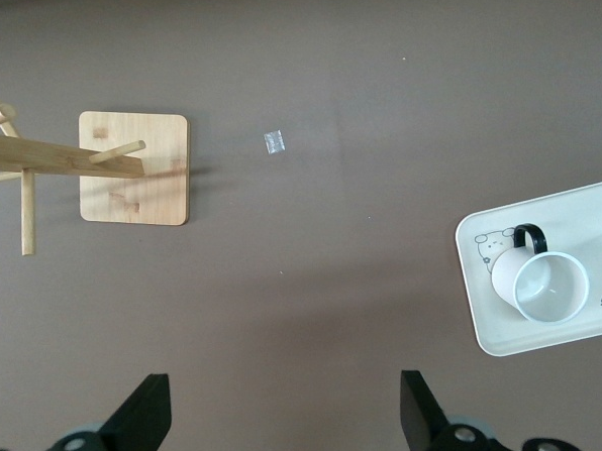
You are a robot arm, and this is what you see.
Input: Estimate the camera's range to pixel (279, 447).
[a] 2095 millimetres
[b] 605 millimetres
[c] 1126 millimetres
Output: [b]
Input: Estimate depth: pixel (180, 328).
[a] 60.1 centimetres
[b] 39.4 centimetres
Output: [a]
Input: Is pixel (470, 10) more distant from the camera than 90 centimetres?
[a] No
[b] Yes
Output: [a]
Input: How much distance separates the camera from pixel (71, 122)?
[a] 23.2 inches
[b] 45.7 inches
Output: [a]
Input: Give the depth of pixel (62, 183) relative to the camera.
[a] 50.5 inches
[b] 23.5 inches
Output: [b]
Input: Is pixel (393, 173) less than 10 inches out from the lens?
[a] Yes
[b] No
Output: [b]
